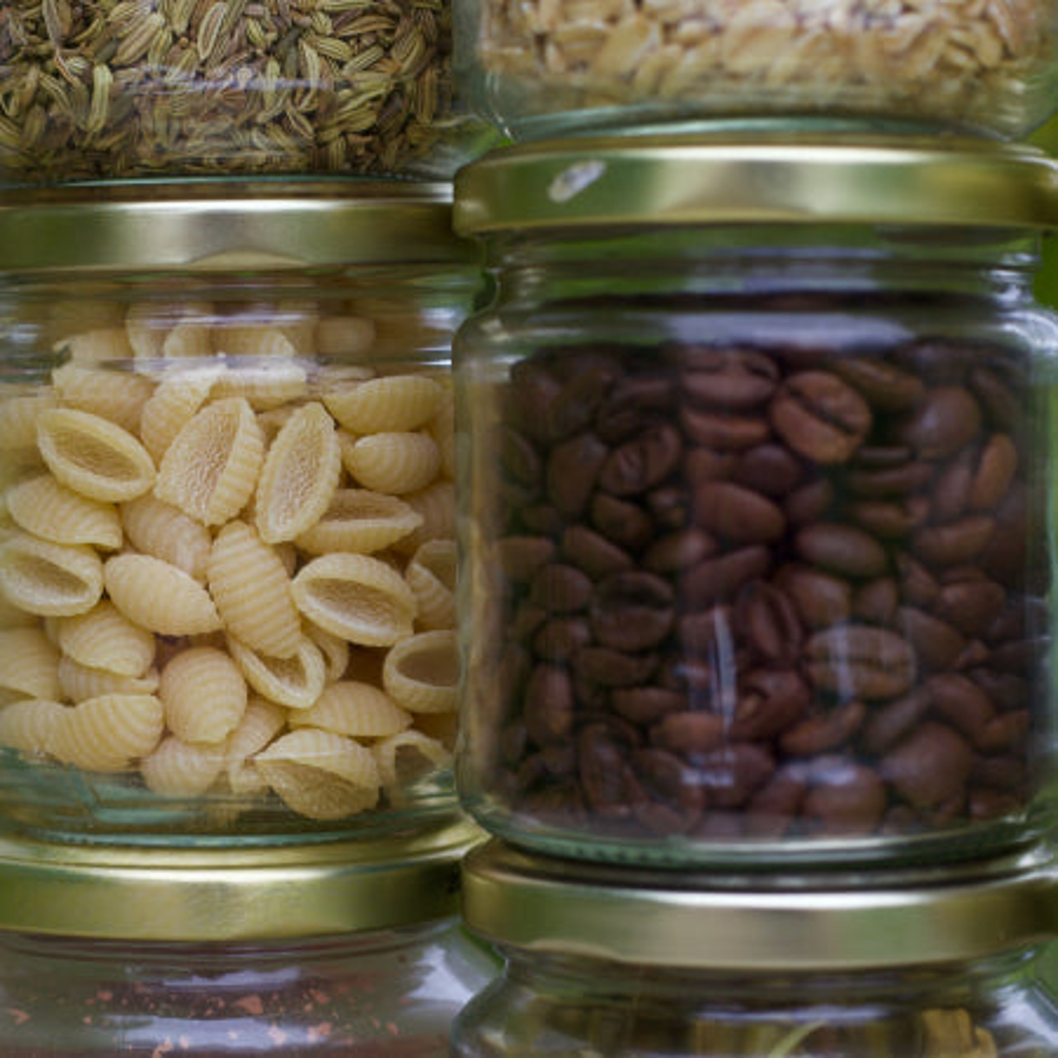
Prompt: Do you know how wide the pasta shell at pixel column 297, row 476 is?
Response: It's about 0.9 cm across.

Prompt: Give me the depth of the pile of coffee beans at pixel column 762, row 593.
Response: About 39.7 cm from the camera.

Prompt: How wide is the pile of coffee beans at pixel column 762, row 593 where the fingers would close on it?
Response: It's about 6.4 cm across.

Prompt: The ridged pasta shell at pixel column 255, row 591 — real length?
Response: My estimate is 1.8 cm.

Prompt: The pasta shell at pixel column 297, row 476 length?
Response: Probably 1.8 cm.

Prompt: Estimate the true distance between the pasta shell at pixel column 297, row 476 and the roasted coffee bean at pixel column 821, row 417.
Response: ~7.9 cm

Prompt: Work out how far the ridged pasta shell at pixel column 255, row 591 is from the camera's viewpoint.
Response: Looks like 44.0 cm.

